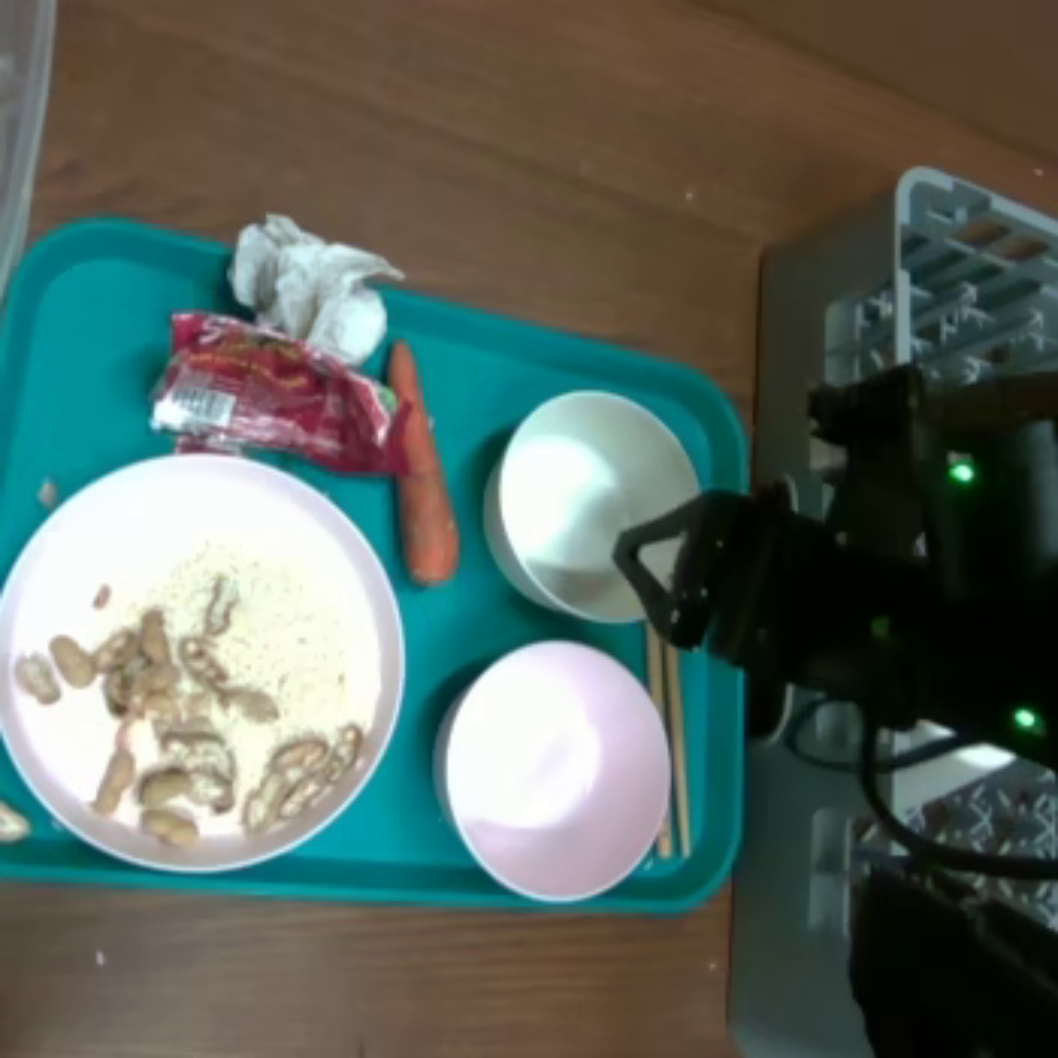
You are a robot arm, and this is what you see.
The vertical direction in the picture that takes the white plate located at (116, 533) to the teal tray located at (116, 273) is up.
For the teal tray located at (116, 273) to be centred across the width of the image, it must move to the right.
